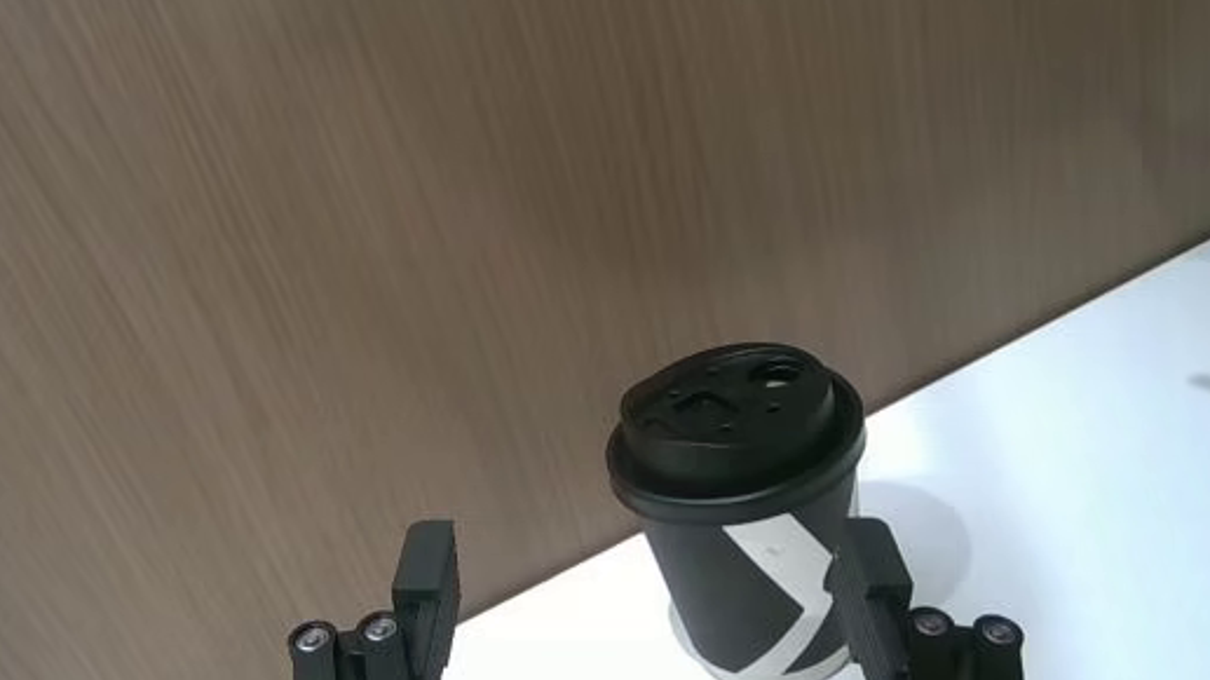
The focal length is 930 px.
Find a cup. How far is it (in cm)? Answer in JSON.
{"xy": [735, 451], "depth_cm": 28.3}
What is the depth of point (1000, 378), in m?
0.475
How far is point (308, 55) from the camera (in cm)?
32.1
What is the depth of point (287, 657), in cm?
38.6
